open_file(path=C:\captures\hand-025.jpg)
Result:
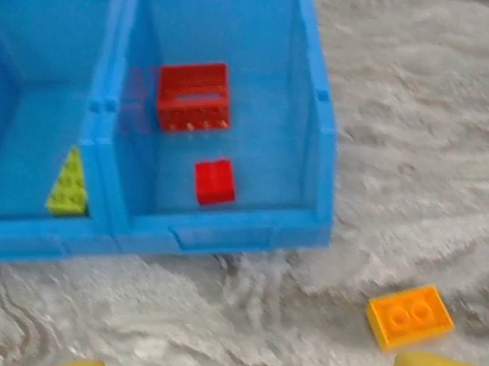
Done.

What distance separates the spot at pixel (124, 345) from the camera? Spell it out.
thirty-three centimetres
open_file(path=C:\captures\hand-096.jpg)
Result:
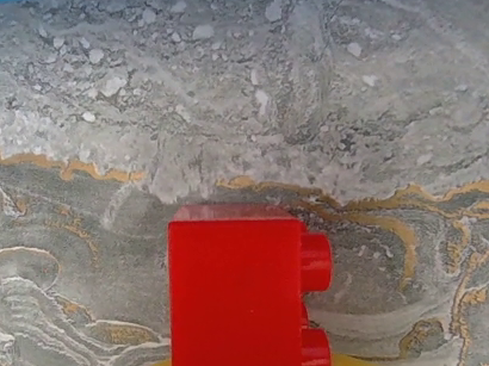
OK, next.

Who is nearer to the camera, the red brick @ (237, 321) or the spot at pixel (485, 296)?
the red brick @ (237, 321)
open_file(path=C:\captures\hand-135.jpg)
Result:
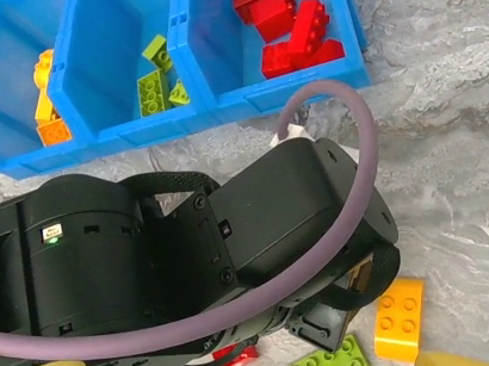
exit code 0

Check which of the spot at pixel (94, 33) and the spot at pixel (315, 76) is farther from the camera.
the spot at pixel (94, 33)
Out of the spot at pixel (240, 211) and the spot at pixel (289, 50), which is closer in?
the spot at pixel (240, 211)
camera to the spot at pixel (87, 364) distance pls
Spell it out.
fifteen centimetres
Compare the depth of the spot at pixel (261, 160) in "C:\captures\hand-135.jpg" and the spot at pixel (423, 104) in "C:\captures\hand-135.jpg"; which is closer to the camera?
the spot at pixel (261, 160) in "C:\captures\hand-135.jpg"
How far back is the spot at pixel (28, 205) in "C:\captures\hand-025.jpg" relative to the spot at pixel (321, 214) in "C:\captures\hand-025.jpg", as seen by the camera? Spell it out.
nine centimetres
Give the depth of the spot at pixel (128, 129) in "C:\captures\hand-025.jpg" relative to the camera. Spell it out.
thirty-three centimetres
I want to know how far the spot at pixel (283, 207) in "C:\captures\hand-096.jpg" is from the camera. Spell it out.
ten centimetres
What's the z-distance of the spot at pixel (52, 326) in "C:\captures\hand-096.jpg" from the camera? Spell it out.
eleven centimetres
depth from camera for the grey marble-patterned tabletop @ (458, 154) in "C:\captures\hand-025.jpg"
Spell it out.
forty-two centimetres
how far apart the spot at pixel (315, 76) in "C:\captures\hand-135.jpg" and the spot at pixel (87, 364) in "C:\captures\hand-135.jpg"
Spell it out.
thirty-two centimetres
